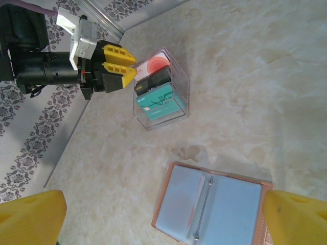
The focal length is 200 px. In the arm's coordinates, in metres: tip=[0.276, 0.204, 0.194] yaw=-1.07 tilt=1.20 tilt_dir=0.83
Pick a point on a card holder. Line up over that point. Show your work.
Card holder: pixel (229, 202)
Where the gripper would land: (278, 237)
Gap right in the picture ≈ -0.041 m
Gap up in the picture ≈ 0.042 m
Picture right, in the arm's axes = (cos(yaw), sin(yaw)) = (cos(-1.07), sin(-1.07)) = (0.480, -0.877)
Picture up, in the arm's axes = (-sin(yaw), cos(yaw)) = (0.877, 0.480)
Move = gap right · picture right + gap up · picture up = -0.041 · (0.480, -0.877) + 0.042 · (0.877, 0.480) = (0.017, 0.056) m
Target = tip + move = (0.276, 0.204) + (0.017, 0.056) = (0.293, 0.260) m
Distance to move = √(0.017² + 0.056²) = 0.059 m
Lined up to begin with (within 0.02 m)? 0.059 ≥ 0.02, so no
